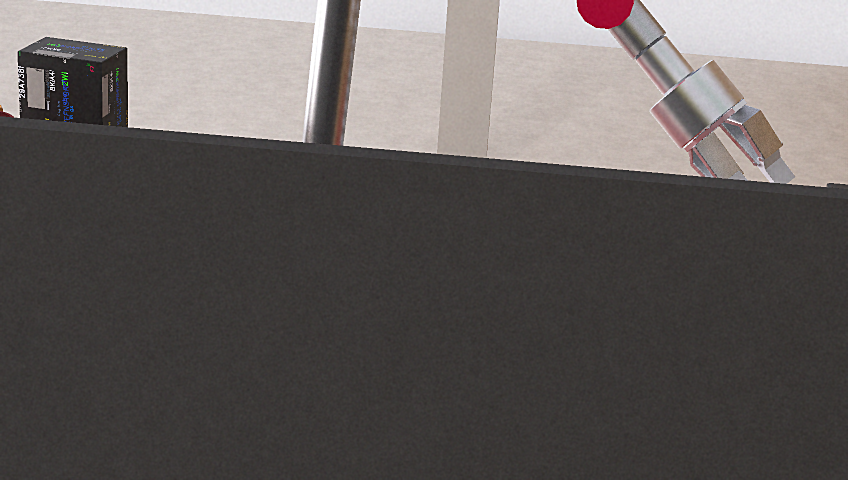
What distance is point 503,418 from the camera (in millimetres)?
1095

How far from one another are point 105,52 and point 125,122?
89 millimetres

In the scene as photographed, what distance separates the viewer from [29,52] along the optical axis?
1.659m

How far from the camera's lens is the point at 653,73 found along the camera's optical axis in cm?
157.7

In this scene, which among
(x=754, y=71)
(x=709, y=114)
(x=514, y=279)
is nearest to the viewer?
(x=514, y=279)

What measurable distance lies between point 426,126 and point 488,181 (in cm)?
402.2

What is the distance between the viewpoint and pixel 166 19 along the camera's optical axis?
6.083 metres

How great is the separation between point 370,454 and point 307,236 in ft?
0.569

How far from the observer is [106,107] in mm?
1671

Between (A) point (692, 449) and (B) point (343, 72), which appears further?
(B) point (343, 72)

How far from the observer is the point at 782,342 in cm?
105.6

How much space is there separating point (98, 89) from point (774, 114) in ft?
13.396

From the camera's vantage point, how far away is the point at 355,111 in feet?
16.856

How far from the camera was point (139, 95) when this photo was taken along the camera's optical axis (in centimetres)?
515.0

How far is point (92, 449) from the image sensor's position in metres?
1.132

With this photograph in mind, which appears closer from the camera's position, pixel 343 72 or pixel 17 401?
pixel 17 401

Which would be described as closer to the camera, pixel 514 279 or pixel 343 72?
pixel 514 279

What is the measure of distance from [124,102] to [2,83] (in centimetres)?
364.5

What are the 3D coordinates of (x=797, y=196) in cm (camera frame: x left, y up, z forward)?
(-24.6, 2.9, 101.6)

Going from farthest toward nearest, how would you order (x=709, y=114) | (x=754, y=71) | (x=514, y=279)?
(x=754, y=71) → (x=709, y=114) → (x=514, y=279)

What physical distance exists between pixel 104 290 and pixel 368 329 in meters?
0.188

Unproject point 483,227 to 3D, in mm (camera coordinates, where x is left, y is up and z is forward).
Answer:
(-40, 8, 1042)

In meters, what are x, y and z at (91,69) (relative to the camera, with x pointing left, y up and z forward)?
(0.355, 0.182, 1.648)
